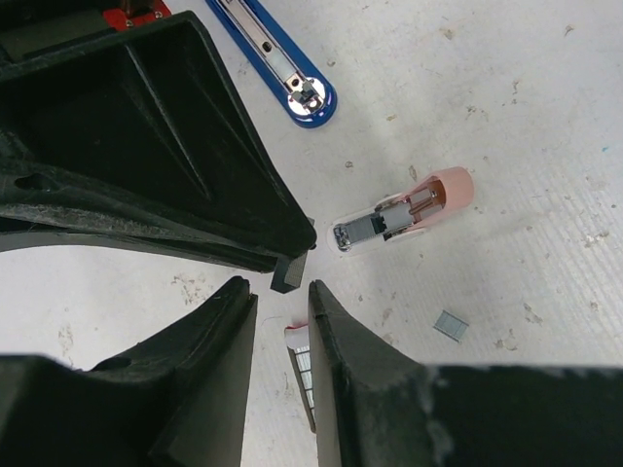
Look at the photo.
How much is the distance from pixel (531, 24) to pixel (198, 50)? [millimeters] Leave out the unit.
241
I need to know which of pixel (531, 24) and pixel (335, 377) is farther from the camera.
pixel (531, 24)
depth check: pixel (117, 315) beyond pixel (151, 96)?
Yes
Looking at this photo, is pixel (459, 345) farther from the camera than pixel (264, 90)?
No
